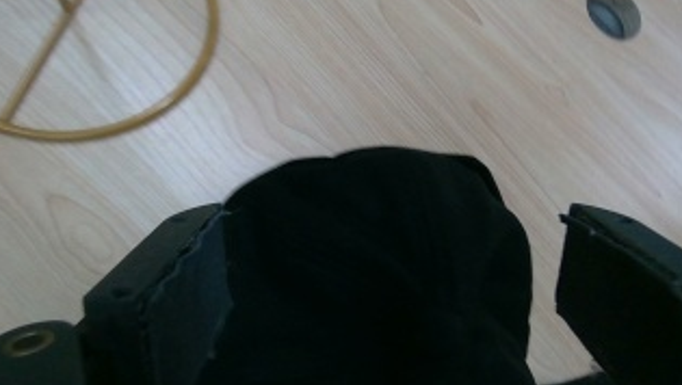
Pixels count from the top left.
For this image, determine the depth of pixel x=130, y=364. around 0.066 m
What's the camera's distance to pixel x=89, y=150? around 0.252 m
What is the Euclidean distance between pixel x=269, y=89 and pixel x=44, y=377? around 0.242 m
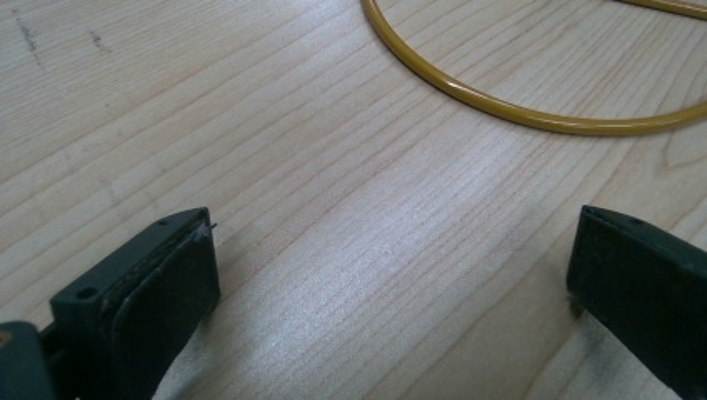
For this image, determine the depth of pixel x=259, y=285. around 0.095 m
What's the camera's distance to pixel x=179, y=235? around 0.069 m
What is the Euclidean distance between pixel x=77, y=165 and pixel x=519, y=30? around 0.160 m
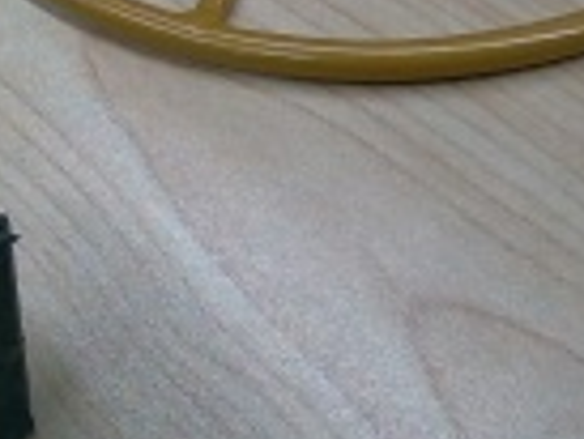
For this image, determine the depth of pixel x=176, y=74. around 0.120 m
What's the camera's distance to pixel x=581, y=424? around 0.097 m
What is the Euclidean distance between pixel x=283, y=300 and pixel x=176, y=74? around 0.034 m
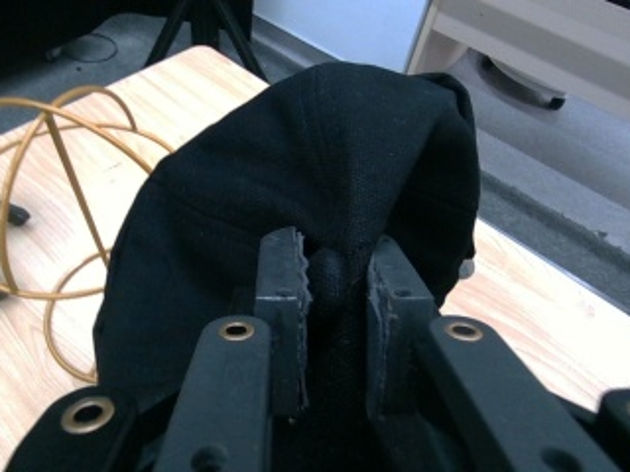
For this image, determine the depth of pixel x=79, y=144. around 0.552 m
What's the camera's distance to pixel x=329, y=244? around 0.107 m
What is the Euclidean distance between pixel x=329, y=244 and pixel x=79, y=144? around 0.561 m
